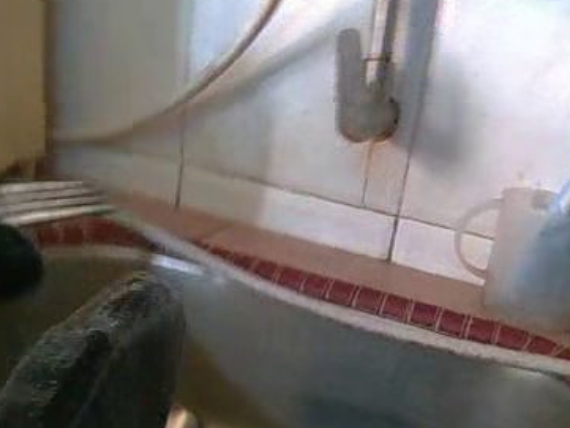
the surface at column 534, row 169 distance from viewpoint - 0.435 metres
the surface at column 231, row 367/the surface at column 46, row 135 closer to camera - the surface at column 231, row 367
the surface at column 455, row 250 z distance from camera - 0.467 metres
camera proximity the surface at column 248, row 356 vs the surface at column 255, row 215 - the surface at column 248, row 356
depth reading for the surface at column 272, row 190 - 0.515 metres
